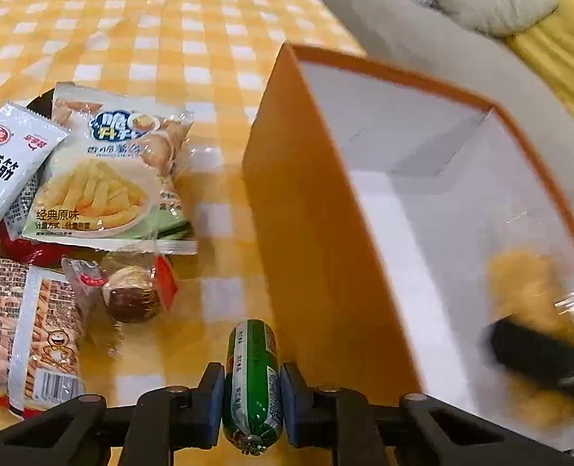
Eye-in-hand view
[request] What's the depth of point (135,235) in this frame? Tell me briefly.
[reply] The camera depth at point (135,235) is 9 inches.
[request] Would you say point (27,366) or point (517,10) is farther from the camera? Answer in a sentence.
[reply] Comparing point (517,10) and point (27,366), the more distant object is point (517,10).
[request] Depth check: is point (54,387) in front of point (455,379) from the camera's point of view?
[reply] yes
